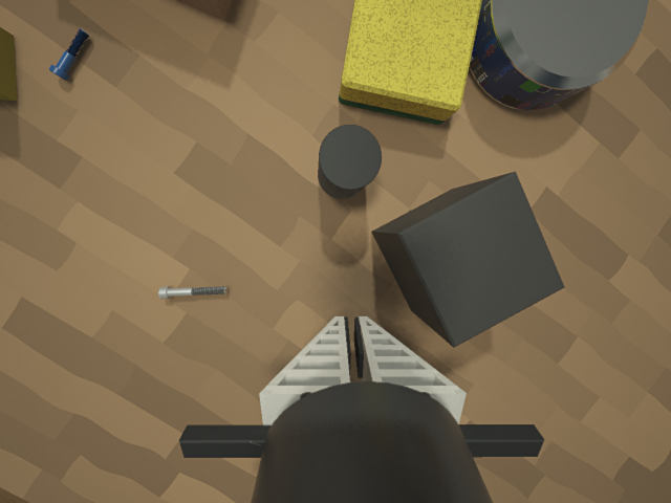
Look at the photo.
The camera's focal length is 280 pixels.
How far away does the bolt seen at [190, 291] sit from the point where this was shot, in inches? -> 6.5 inches
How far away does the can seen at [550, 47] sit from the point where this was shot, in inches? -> 5.5 inches
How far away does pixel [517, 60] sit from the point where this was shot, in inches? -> 5.6 inches
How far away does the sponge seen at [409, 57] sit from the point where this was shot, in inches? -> 5.8 inches
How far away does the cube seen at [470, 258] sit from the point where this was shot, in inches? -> 4.8 inches
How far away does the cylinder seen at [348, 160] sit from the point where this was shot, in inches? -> 5.1 inches
